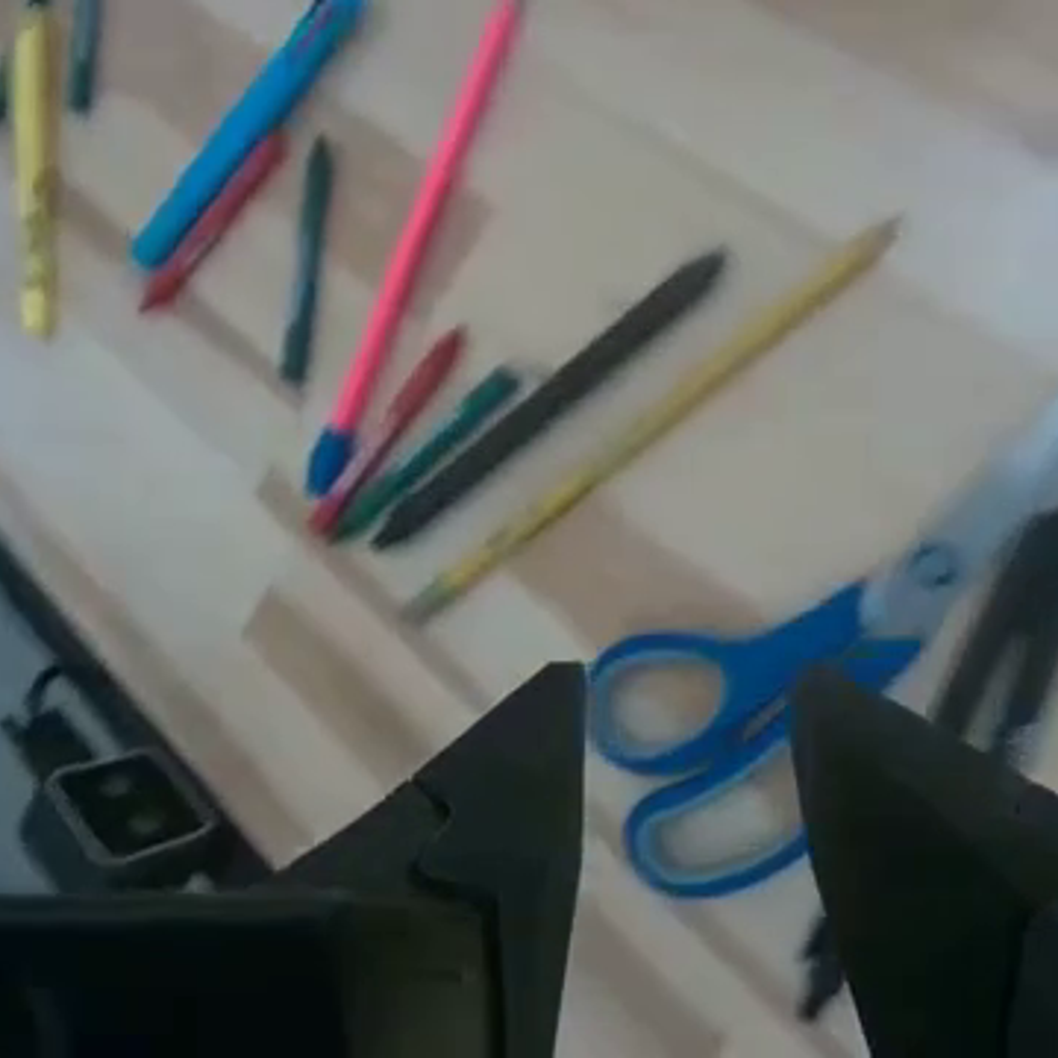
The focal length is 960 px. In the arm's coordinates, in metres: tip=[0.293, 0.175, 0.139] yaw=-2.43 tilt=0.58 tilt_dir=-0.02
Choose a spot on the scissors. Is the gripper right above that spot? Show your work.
Scissors: at (862, 633)
Going straight down, the gripper lands at: (896, 618)
Gap right in the picture ≈ -0.009 m
Gap up in the picture ≈ -0.004 m
Picture right, in the arm's axes = (cos(yaw), sin(yaw)) = (cos(-2.43), sin(-2.43)) = (-0.757, -0.653)
Picture up, in the arm's axes = (-sin(yaw), cos(yaw)) = (0.653, -0.757)
Move = gap right × picture right + gap up × picture up = -0.009 × (-0.757, -0.653) + (-0.004) × (0.653, -0.757) = (0.004, 0.009) m
Goal = tip + move = (0.293, 0.175) + (0.004, 0.009) = (0.297, 0.184) m
Distance to move = √(0.004² + 0.009²) = 0.010 m
Lined up (within 0.02 m)? 0.010 < 0.02, so yes
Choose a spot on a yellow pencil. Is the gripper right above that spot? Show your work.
Yellow pencil: at (768, 324)
Going straight down, the gripper lands at: (896, 618)
Gap right in the picture ≈ -0.035 m
Gap up in the picture ≈ 0.080 m
Picture right, in the arm's axes = (cos(yaw), sin(yaw)) = (cos(-2.43), sin(-2.43)) = (-0.757, -0.653)
Picture up, in the arm's axes = (-sin(yaw), cos(yaw)) = (0.653, -0.757)
Move = gap right × picture right + gap up × picture up = -0.035 × (-0.757, -0.653) + 0.080 × (0.653, -0.757) = (0.079, -0.038) m
Goal = tip + move = (0.293, 0.175) + (0.079, -0.038) = (0.372, 0.137) m
Distance to move = √(0.079² + (-0.038)²) = 0.088 m
Lined up (within 0.02 m)? 0.088 ≥ 0.02, so no
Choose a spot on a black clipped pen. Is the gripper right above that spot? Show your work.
Black clipped pen: at (686, 289)
Going straight down, the gripper lands at: (896, 618)
Gap right in the picture ≈ -0.060 m
Gap up in the picture ≈ 0.093 m
Picture right, in the arm's axes = (cos(yaw), sin(yaw)) = (cos(-2.43), sin(-2.43)) = (-0.757, -0.653)
Picture up, in the arm's axes = (-sin(yaw), cos(yaw)) = (0.653, -0.757)
Move = gap right × picture right + gap up × picture up = -0.060 × (-0.757, -0.653) + 0.093 × (0.653, -0.757) = (0.106, -0.031) m
Goal = tip + move = (0.293, 0.175) + (0.106, -0.031) = (0.399, 0.144) m
Distance to move = √(0.106² + (-0.031)²) = 0.110 m
Lined up (within 0.02 m)? 0.110 ≥ 0.02, so no
